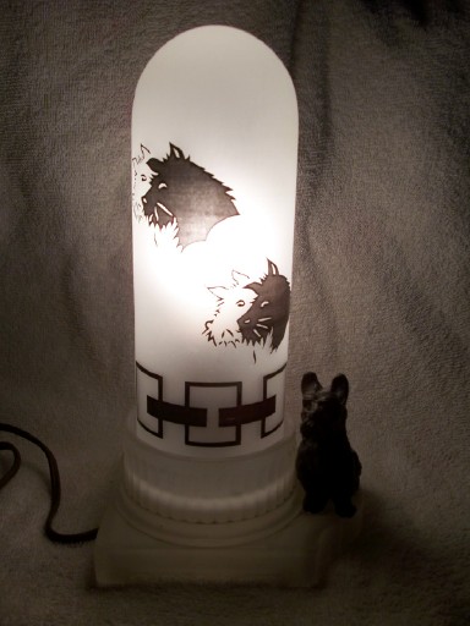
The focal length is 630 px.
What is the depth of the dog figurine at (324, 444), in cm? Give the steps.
Endpoints: (345, 376), (336, 513)
Real size ≈ 8.1 cm
Size in pixels = √((345 − 336)² + (513 − 376)²) = 137 px
Distance from the camera = focal length × real size ÷ size in pixels = 630 × 8.1 ÷ 137 = 37.2 cm
